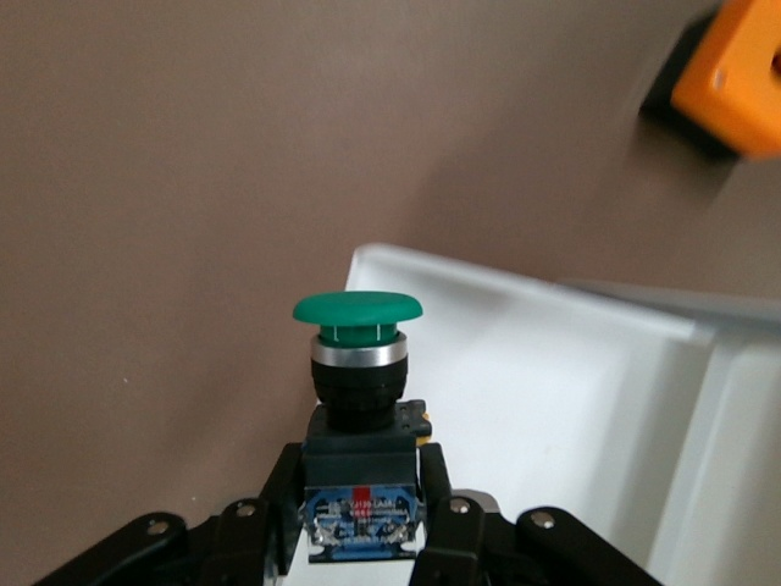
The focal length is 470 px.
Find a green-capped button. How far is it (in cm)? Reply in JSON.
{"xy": [354, 318], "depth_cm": 13.0}
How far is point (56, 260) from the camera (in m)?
0.292
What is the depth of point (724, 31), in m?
0.275
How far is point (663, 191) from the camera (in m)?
0.339
